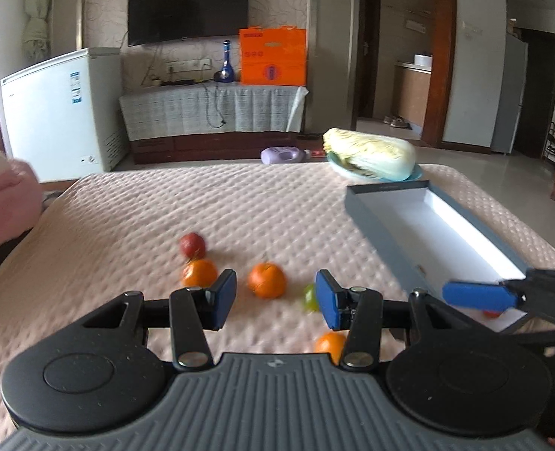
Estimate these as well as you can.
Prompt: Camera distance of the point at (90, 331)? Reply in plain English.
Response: In camera coordinates, the point at (90, 331) has a depth of 0.06m.

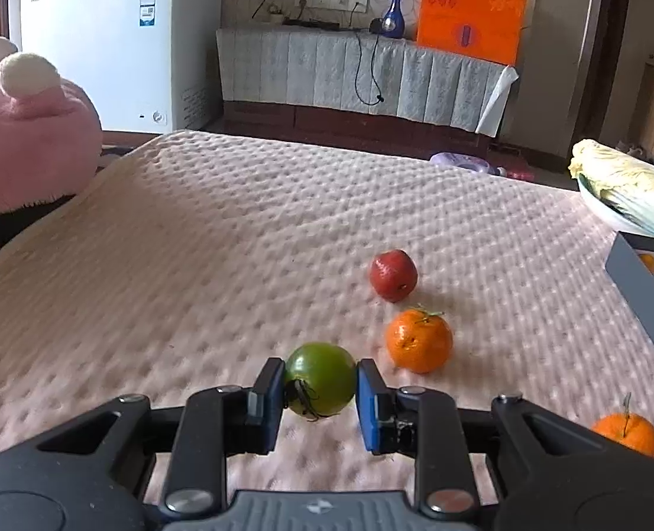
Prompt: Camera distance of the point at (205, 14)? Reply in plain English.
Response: In camera coordinates, the point at (205, 14) has a depth of 1.68m.

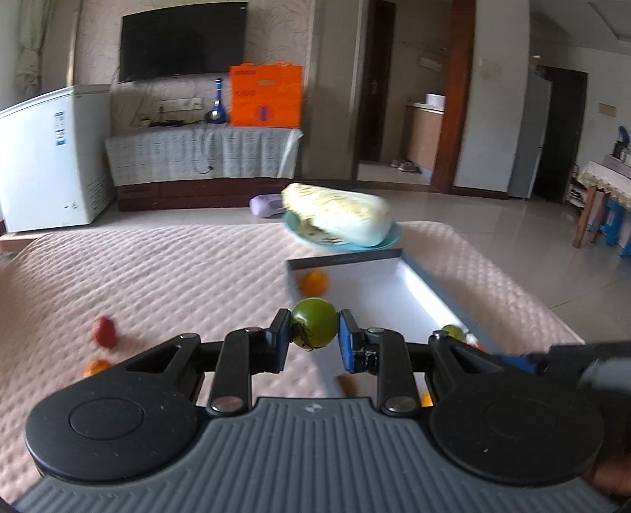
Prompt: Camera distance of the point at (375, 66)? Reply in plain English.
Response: In camera coordinates, the point at (375, 66) has a depth of 2.94m.

